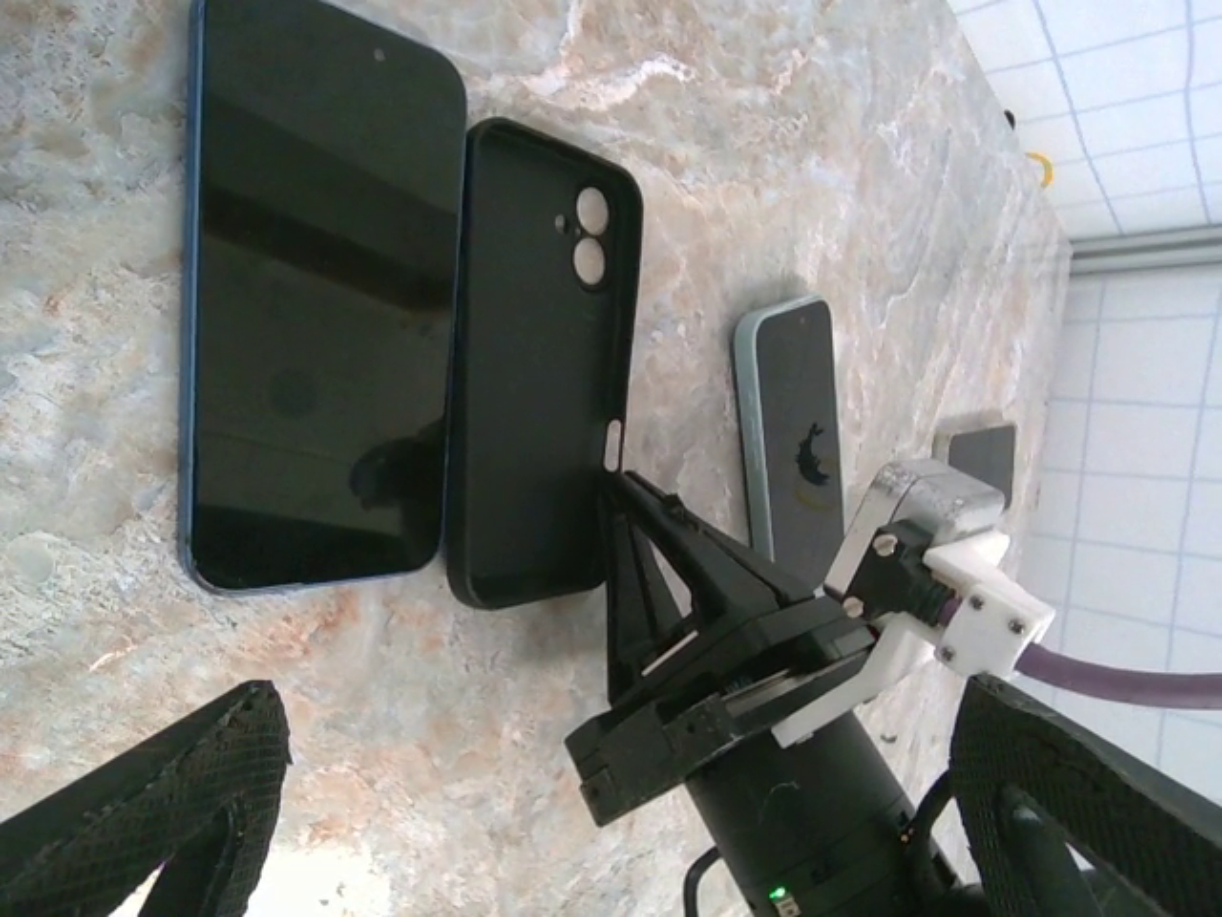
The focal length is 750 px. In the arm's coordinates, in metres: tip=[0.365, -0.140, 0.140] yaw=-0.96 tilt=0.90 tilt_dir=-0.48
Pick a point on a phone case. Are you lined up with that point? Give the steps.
Phone case: pixel (535, 383)
Spot straight below the gripper: (227, 564)
Error right in the image ~ 0.101 m
Error up in the image ~ 0.043 m
Image right, in the arm's axes = (cos(yaw), sin(yaw)) = (cos(-0.96), sin(-0.96)) = (0.574, -0.819)
Image up, in the arm's axes = (-sin(yaw), cos(yaw)) = (0.819, 0.574)
Move = error right * image right + error up * image up = 0.101 * (0.574, -0.819) + 0.043 * (0.819, 0.574) = (0.093, -0.058) m
Goal = tip + move = (0.365, -0.140) + (0.093, -0.058) = (0.458, -0.198) m
Length of the move = sqrt(0.093**2 + (-0.058)**2) = 0.110 m
Lined up (within 0.02 m)? 0.110 >= 0.02, so no
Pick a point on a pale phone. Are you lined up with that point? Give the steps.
Pale phone: pixel (787, 430)
Spot straight below the gripper: (227, 564)
Error right in the image ~ 0.247 m
Error up in the image ~ 0.019 m
Image right, in the arm's axes = (cos(yaw), sin(yaw)) = (cos(-0.96), sin(-0.96)) = (0.574, -0.819)
Image up, in the arm's axes = (-sin(yaw), cos(yaw)) = (0.819, 0.574)
Move = error right * image right + error up * image up = 0.247 * (0.574, -0.819) + 0.019 * (0.819, 0.574) = (0.157, -0.191) m
Goal = tip + move = (0.365, -0.140) + (0.157, -0.191) = (0.522, -0.331) m
Length of the move = sqrt(0.157**2 + (-0.191)**2) = 0.247 m
Lined up (within 0.02 m)? 0.247 >= 0.02, so no
